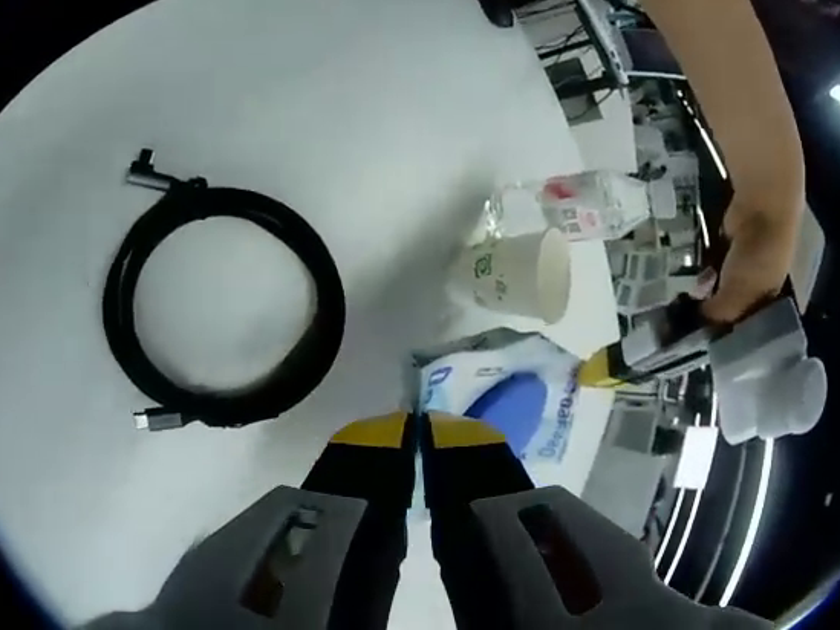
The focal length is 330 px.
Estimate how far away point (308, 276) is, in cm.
17.8
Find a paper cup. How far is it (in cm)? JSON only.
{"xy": [510, 274], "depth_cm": 21.7}
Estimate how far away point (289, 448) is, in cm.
16.1
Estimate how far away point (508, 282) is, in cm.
21.8
